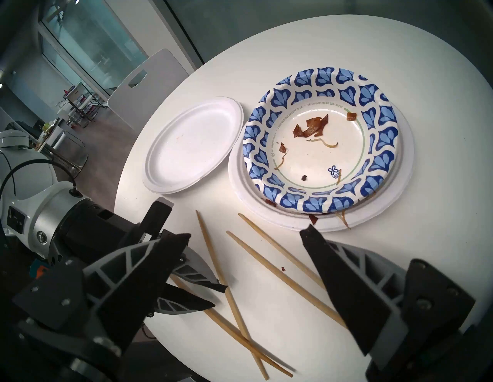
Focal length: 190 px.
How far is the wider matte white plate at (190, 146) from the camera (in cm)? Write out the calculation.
True span: about 25.4 cm
Opposite edges: (143, 183), (241, 106)
Apparent span = sqrt((241 - 143)^2 + (183 - 106)^2) = 125 px
Distance from the camera = focal length * true span / apparent span = 190 * 25.4 / 125 = 38.6 cm
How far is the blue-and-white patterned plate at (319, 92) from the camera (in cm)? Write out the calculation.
True span: about 17.7 cm
Opposite edges: (243, 143), (397, 137)
Apparent span = sqrt((397 - 243)^2 + (143 - 137)^2) = 154 px
Distance from the camera = focal length * true span / apparent span = 190 * 17.7 / 154 = 21.8 cm
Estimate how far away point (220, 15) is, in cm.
80.9
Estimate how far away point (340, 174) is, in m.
0.226
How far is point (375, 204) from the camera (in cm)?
18.3
